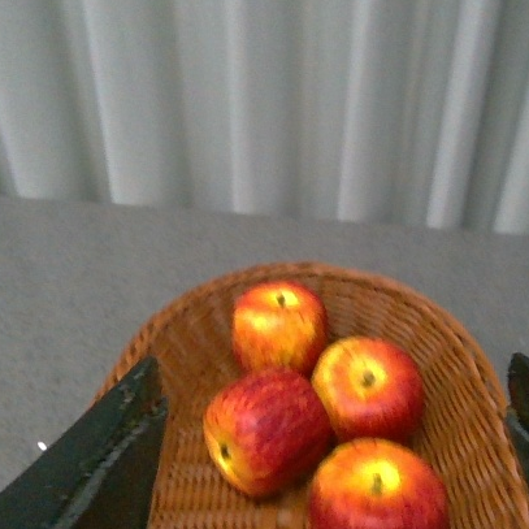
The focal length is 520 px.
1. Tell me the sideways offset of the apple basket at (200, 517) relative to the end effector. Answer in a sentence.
The TCP must translate sideways to align with the apple basket, by 0.052 m to the left.
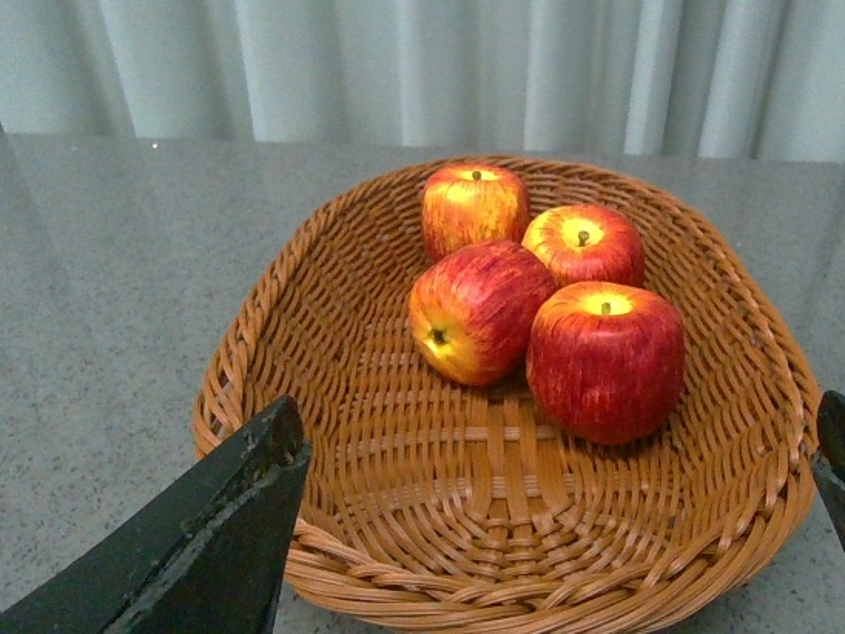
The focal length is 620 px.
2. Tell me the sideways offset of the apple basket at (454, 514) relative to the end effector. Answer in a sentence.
The TCP must translate sideways to align with the apple basket, by 0.024 m to the left.
